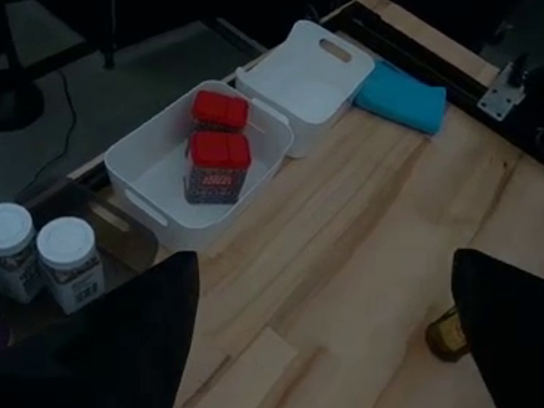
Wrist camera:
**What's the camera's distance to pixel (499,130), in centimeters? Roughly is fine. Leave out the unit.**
81

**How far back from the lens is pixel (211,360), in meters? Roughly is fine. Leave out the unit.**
0.49

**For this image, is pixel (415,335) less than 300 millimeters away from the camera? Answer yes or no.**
No.

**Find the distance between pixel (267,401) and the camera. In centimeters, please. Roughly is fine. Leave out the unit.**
48

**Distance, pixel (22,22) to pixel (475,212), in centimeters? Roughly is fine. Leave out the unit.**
186

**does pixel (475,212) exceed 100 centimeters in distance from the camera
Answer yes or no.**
No.

